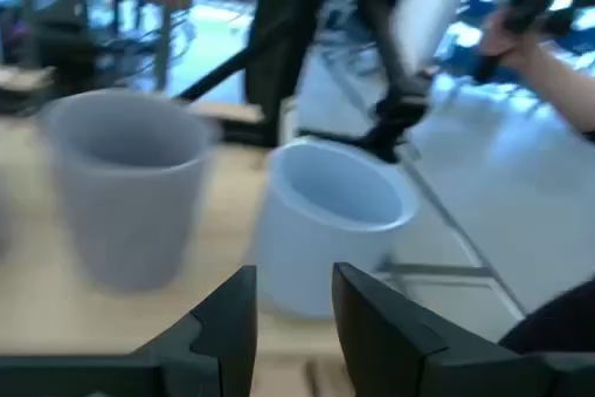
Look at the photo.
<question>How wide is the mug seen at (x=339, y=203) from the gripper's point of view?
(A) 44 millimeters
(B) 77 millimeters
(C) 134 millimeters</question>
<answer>(B)</answer>
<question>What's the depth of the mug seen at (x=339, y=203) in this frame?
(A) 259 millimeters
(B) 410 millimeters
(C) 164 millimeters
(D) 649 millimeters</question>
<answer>(A)</answer>
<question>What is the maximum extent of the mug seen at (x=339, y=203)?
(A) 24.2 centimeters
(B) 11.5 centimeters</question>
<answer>(B)</answer>
